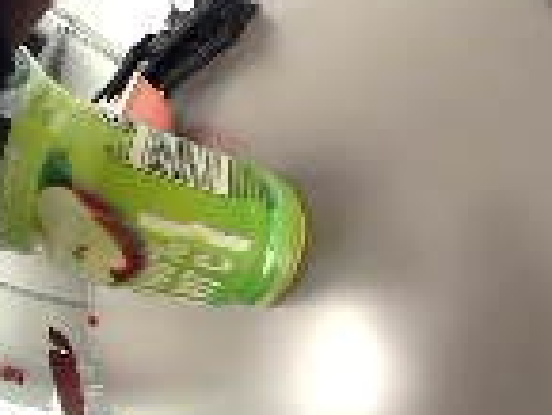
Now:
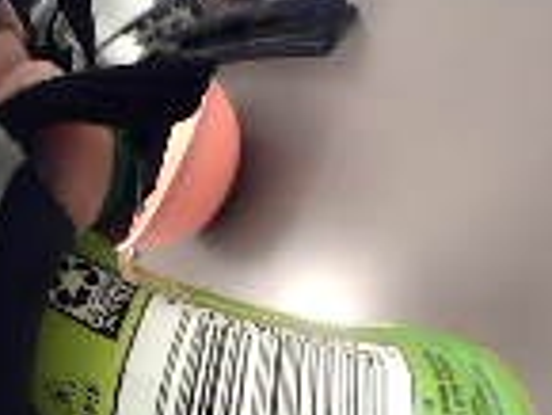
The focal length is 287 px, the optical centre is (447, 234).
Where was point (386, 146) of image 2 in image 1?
[263, 70]
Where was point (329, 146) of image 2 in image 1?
[229, 92]
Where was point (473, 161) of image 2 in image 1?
[323, 44]
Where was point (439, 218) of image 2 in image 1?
[293, 94]
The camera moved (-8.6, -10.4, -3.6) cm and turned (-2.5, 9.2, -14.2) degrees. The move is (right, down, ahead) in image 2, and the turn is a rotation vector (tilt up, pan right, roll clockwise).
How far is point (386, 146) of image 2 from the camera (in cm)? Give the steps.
Same point in image 1: (263, 70)
Lens distortion: too large to triangulate
Estimated depth ~ 17.9 cm
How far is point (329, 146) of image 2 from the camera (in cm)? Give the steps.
Same point in image 1: (229, 92)
Lens distortion: too large to triangulate
Estimated depth ~ 18.1 cm
